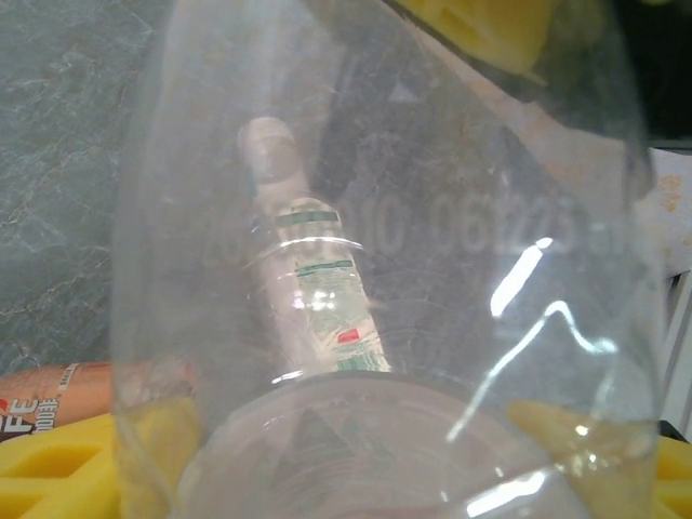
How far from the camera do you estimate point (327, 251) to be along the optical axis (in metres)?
0.353

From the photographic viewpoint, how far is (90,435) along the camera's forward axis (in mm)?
73

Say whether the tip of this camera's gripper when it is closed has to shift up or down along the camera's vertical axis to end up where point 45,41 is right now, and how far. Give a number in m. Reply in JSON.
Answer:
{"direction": "up", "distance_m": 0.194}

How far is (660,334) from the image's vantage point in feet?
1.397

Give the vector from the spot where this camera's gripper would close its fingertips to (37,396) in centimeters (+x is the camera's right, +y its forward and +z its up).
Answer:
(-12.9, 8.3, -2.2)

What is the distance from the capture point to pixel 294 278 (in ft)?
1.112

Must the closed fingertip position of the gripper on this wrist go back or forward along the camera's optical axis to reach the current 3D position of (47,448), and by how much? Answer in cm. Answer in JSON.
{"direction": "back", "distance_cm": 2.3}

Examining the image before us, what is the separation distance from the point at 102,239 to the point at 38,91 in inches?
4.74

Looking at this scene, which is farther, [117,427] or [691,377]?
[691,377]

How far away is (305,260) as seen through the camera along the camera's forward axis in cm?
34.7

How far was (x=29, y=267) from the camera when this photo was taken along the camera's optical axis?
24.4 centimetres

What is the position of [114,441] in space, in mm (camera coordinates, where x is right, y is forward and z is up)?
(-38, 70, -30)

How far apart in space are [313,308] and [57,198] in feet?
0.607

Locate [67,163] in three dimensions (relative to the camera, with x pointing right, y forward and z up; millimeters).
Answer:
(-180, 277, 64)

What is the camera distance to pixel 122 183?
28.6cm

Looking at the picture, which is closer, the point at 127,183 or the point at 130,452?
the point at 130,452

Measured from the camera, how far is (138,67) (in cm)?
32.8

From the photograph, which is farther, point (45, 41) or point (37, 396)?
point (45, 41)

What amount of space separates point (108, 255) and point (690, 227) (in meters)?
0.556

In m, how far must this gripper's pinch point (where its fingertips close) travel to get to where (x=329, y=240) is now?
0.269

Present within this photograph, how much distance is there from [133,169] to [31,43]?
4.72 inches

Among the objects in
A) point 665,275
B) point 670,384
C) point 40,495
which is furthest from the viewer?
point 665,275

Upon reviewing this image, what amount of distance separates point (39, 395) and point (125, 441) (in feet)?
0.467

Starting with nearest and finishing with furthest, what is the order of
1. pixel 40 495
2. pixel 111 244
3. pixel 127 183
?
pixel 40 495 → pixel 111 244 → pixel 127 183

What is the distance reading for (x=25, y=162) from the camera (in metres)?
0.267

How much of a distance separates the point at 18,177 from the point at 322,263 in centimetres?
21.1

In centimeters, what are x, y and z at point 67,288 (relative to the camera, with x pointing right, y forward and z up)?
(-16.0, 24.8, -1.6)
